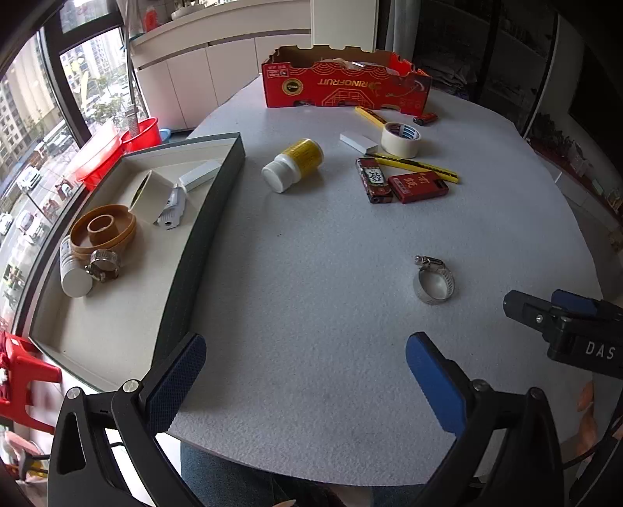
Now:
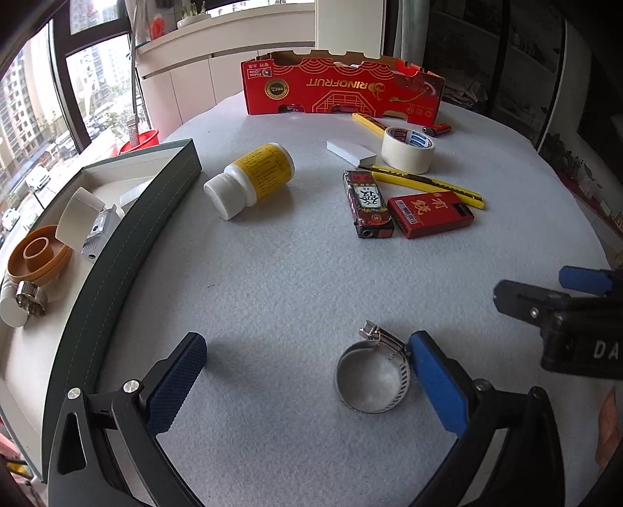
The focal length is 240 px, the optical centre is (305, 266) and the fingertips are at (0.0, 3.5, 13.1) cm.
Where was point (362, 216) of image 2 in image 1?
[372, 189]
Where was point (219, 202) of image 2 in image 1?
[276, 180]
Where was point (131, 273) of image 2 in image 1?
[212, 233]
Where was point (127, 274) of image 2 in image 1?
[210, 233]
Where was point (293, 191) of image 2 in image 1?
[322, 172]
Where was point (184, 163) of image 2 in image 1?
[237, 151]
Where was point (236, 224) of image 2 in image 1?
[286, 195]
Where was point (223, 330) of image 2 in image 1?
[293, 260]
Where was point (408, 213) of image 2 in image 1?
[402, 187]
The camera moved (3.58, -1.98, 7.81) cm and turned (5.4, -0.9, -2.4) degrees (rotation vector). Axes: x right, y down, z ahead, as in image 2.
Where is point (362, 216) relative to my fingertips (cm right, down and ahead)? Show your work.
Match in image 1: (372, 189)
Lens distortion: too large to triangulate
Depth ≈ 15.0 cm
Right of the camera ≈ 3.7 cm
Down from the camera ≈ -3.2 cm
Offset = (right, down, depth) - fingertips = (3.7, -3.2, 15.0) - (0.0, 3.5, 13.1) = (3.7, -6.7, 1.9) cm
Between the fingers? no
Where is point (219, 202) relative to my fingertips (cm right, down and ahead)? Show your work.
Match in image 1: (276, 180)
Lens distortion: small
Without the rotation = (276, 180) rotated by (-5.4, 0.9, 2.4) degrees = (284, 204)
Disparity in x = 284 - 219 = 65 px
Pixels from centre = 284 - 305 = -21 px
Depth = (focal length * move right - pixels from centre * move ahead) / disparity = (240 * 3.58 - (-21) * 7.81) / 65 = (859.2 - (-164.01)) / 65 = 1023.21 / 65 = 15.7 cm
Right of the camera ≈ -6.1 cm
Down from the camera ≈ -4.4 cm
Offset = (right, down, depth) - fingertips = (-6.1, -4.4, 15.7) - (0.0, 3.5, 13.1) = (-6.1, -7.9, 2.6) cm
Between the fingers? no
